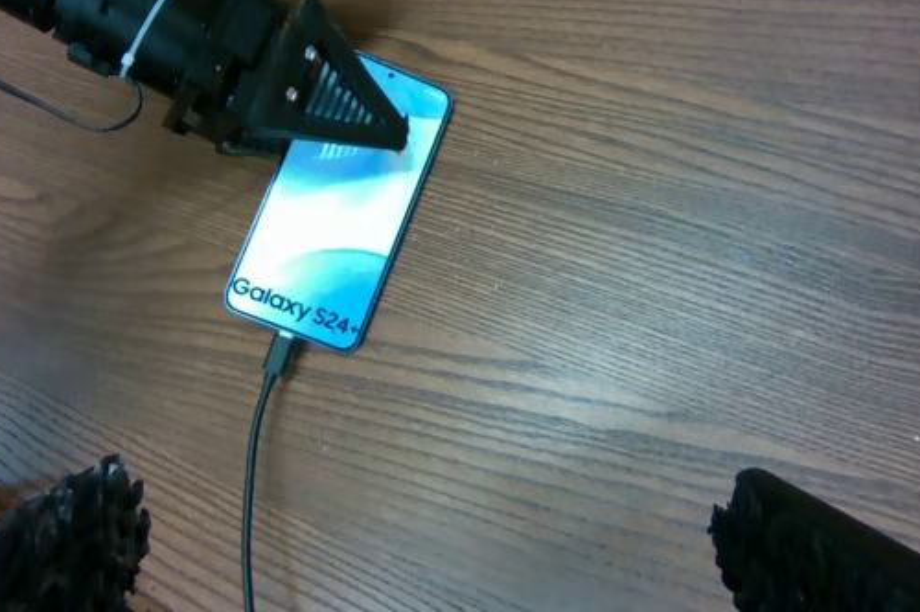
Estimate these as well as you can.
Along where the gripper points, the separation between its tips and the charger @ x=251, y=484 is 0.177 m.
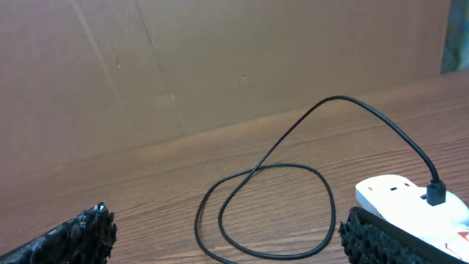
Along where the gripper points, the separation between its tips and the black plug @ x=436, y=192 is 0.098 m.
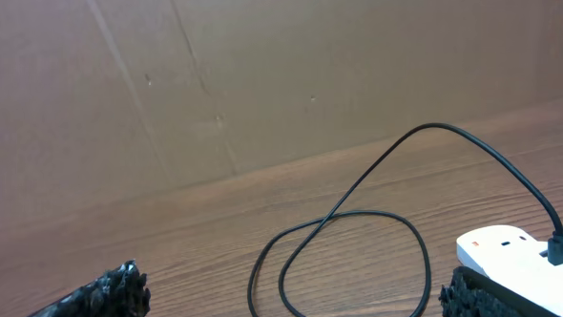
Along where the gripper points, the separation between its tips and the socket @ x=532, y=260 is 0.109 m.
